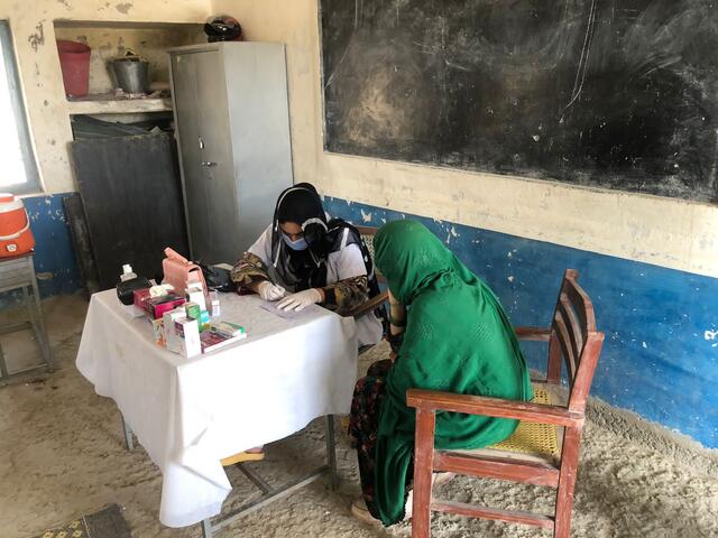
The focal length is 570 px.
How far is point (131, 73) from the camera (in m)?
4.105
